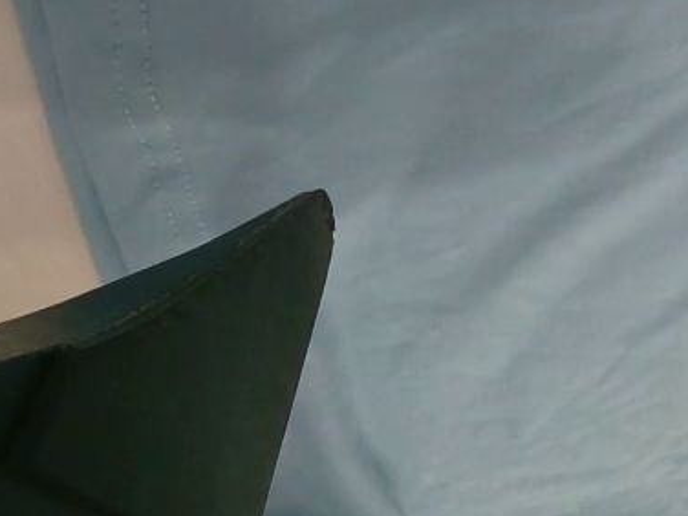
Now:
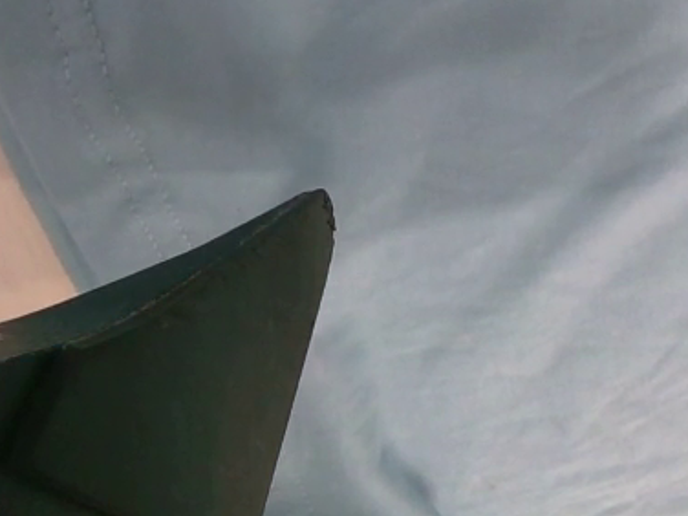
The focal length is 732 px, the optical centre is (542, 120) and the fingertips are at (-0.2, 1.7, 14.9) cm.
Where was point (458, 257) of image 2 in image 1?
[433, 257]
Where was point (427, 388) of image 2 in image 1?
[394, 382]
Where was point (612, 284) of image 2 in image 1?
[568, 295]
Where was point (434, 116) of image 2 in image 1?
[421, 127]
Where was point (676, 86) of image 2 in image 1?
[635, 120]
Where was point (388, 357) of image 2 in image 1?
[363, 348]
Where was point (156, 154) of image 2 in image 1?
[183, 140]
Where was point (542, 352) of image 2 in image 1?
[501, 355]
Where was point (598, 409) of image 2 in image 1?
[547, 415]
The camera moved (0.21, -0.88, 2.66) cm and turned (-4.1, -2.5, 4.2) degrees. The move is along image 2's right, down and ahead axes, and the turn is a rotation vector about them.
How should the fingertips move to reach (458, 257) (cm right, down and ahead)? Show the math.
Match in image 1: (433, 257)
Lens distortion: small
Corrected for the turn = (433, 257) rotated by (4.1, 2.5, -4.2) degrees = (475, 209)
Disparity in y = 209 − 257 = -48 px
Pixels from centre = 209 − 120 = 89 px
Depth = (focal length × move down − pixels from centre × move ahead) ÷ disparity = (732 × (-0.88) − 89 × 2.66) ÷ (-48) = (-644.16 − 236.74) ÷ (-48) = -880.9 ÷ (-48) = 18.4 cm
Right of the camera = (x − centre x) × depth ÷ focal length = (458 − 542) × 18.4 ÷ 732 = -2.1 cm
Down from the camera = (y − centre y) × depth ÷ focal length = (257 − 120) × 18.4 ÷ 732 = 3.4 cm
From the fingertips = (right, down, depth) − fingertips = (-2.1, 3.4, 18.4) − (-0.2, 1.7, 14.9) = (-1.9, 1.7, 3.5) cm
Is that point where the fingertips would close? no
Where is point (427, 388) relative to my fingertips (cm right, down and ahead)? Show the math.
Match in image 1: (394, 382)
Lens distortion: small
Corrected for the turn = (394, 382) rotated by (4.1, 2.5, -4.2) degrees = (447, 331)
Disparity in y = 331 − 388 = -57 px
Pixels from centre = 331 − 120 = 211 px
Depth = (focal length × move down − pixels from centre × move ahead) ÷ disparity = (732 × (-0.88) − 211 × 2.66) ÷ (-57) = (-644.16 − 561.26) ÷ (-57) = -1205.42 ÷ (-57) = 21.1 cm
Right of the camera = (x − centre x) × depth ÷ focal length = (427 − 542) × 21.1 ÷ 732 = -3.3 cm
Down from the camera = (y − centre y) × depth ÷ focal length = (388 − 120) × 21.1 ÷ 732 = 7.7 cm
From the fingertips = (right, down, depth) − fingertips = (-3.3, 7.7, 21.1) − (-0.2, 1.7, 14.9) = (-3.1, 6.0, 6.2) cm
Is that point where the fingertips would close? no
